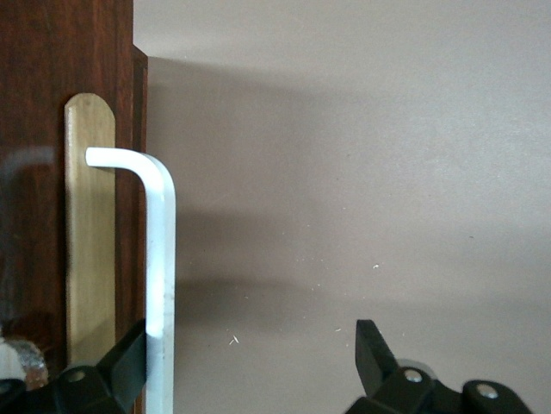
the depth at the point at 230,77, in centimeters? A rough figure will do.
around 27 centimeters

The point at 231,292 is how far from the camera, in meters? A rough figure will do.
around 0.28 meters

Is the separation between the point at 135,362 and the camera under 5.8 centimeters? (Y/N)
N

